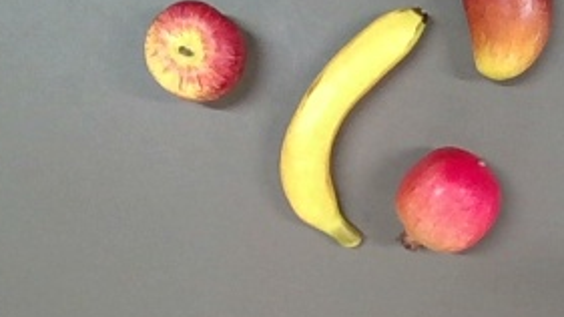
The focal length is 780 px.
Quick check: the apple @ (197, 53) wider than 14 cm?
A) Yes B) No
B
